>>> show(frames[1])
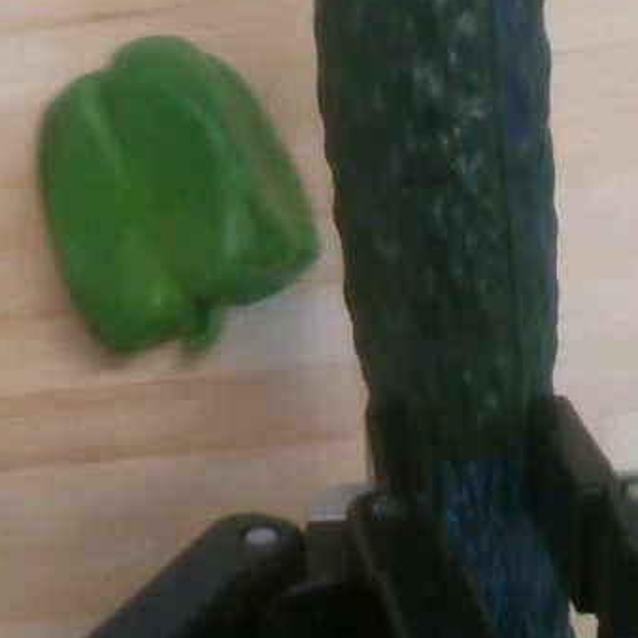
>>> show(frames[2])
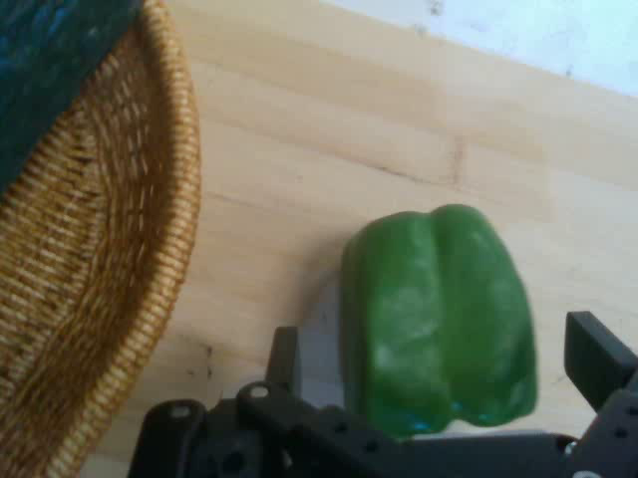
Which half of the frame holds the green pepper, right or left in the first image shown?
left

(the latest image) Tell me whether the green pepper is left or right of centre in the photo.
right

